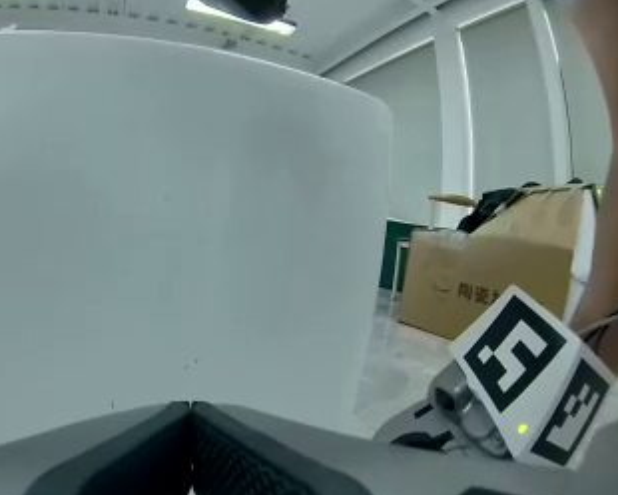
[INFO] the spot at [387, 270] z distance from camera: 2608 millimeters
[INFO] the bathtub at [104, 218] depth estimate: 224 millimeters
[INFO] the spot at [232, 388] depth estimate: 313 millimeters
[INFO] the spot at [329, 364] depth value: 393 millimeters
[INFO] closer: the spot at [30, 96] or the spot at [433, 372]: the spot at [30, 96]
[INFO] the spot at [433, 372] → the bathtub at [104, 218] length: 1120 millimeters
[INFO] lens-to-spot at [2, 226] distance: 169 millimeters
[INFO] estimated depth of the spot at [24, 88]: 170 millimeters
